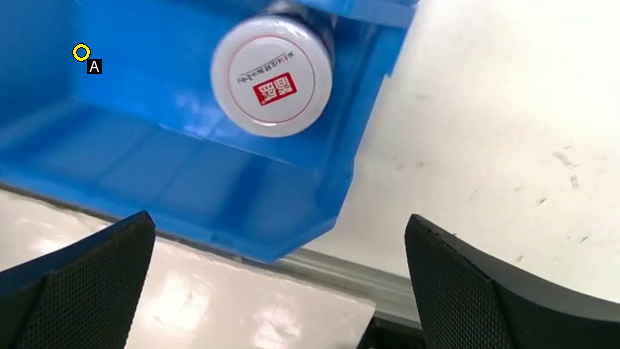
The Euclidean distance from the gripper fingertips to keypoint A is 25.5 cm.
